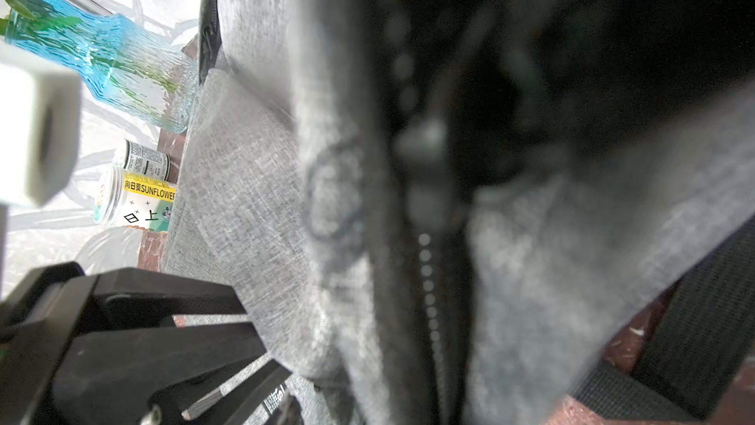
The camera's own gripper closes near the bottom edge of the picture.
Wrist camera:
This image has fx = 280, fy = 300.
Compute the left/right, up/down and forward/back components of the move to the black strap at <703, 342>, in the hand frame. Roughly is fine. Right: 5 inches, then up: 0 inches, then forward: 1 inch
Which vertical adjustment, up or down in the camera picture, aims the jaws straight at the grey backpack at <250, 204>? Up
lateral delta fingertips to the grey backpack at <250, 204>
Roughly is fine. Left: 2 inches
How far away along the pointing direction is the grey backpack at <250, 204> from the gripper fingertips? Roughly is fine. 2 inches
